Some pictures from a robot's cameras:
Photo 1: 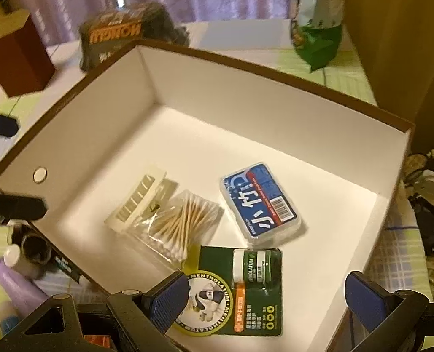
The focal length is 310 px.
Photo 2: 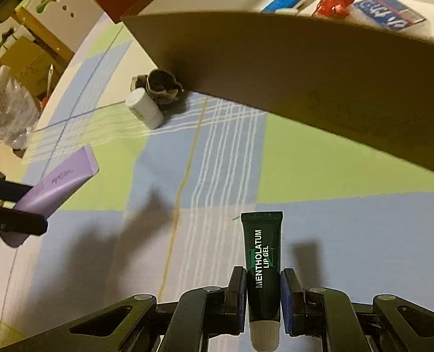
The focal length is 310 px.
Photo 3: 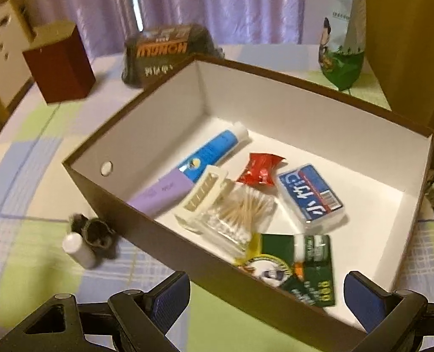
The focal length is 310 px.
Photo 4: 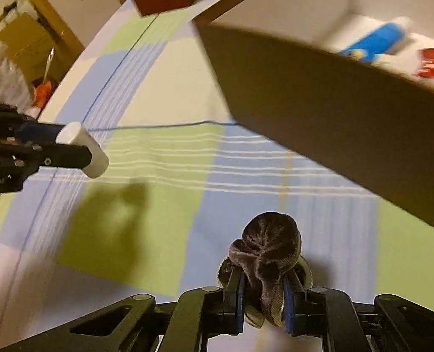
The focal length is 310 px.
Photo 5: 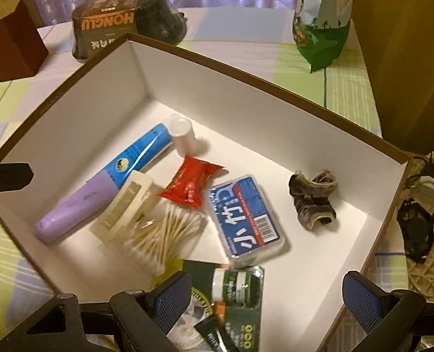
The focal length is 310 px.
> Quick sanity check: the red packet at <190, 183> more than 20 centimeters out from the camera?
yes
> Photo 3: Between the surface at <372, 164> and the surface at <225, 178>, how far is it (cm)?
It's about 19.6 centimeters.
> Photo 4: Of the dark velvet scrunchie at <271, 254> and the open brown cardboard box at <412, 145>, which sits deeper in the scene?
the open brown cardboard box
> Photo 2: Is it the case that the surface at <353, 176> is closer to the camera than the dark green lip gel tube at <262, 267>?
no
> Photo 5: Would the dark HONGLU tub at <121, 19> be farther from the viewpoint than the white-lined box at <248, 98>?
yes
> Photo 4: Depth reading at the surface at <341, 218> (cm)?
22.0 centimeters or so.
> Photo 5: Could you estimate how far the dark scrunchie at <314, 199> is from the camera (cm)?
Approximately 30.4 centimeters.
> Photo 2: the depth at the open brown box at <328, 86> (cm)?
Its depth is about 20.3 centimeters.
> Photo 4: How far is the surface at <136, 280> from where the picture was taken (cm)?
It's roughly 24.8 centimeters from the lens.
